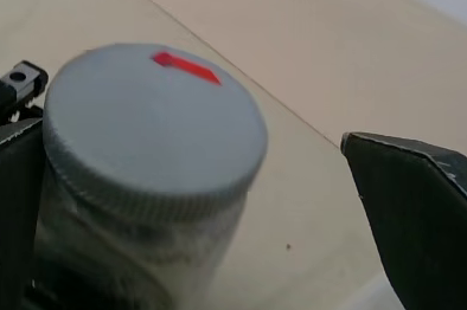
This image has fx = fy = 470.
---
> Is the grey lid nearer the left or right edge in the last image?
left
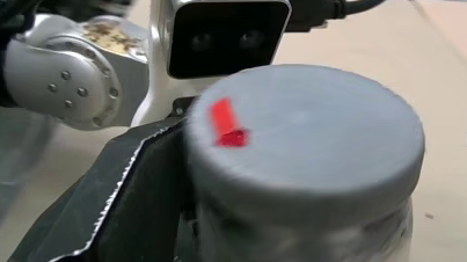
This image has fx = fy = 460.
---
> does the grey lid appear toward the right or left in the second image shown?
right
